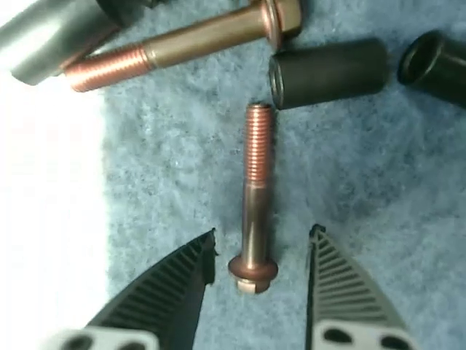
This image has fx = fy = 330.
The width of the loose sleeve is 1.7 centimetres.
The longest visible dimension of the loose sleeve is 3.6 centimetres.
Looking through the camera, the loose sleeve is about 10.0 centimetres away.
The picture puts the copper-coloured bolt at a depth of 12.4 centimetres.
